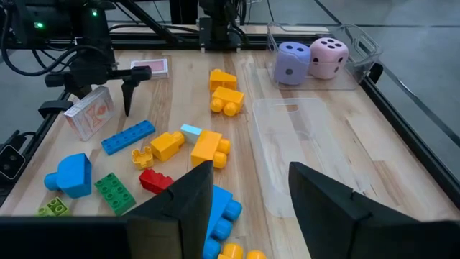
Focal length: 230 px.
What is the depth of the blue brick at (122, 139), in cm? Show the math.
True span ≈ 9.6 cm
Edge pixels: (104, 148), (152, 125)
Span in pixels = √((152 - 104)² + (148 - 125)²) = 53 px
Distance = focal length · true span / span in pixels = 230 · 9.6 / 53 = 41.7 cm
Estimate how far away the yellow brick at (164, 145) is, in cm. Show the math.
True span ≈ 5.9 cm
Edge pixels: (154, 154), (181, 134)
Span in pixels = √((181 - 154)² + (154 - 134)²) = 34 px
Distance = focal length · true span / span in pixels = 230 · 5.9 / 34 = 39.9 cm
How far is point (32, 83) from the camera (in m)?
1.956
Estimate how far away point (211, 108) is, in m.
0.511
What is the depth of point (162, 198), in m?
0.068
